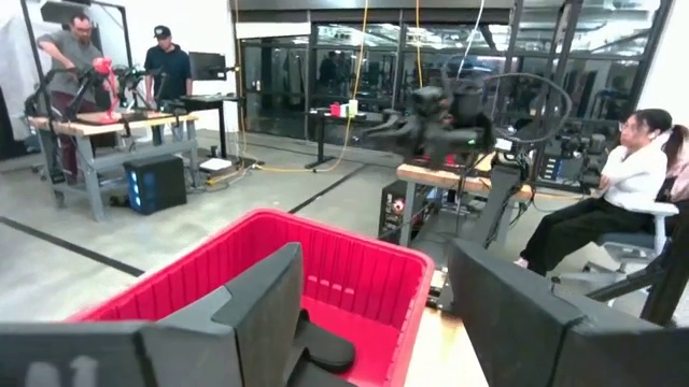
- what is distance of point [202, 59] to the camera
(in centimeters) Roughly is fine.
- 406 centimeters or so.
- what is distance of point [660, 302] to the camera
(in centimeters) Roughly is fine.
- 69 centimeters or so.
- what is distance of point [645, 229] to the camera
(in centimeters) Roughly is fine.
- 217 centimeters or so.
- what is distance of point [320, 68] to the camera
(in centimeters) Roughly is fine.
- 558 centimeters or so.
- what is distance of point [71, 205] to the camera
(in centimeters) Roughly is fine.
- 340 centimeters or so.
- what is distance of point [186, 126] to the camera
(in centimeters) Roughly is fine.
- 387 centimeters or so.
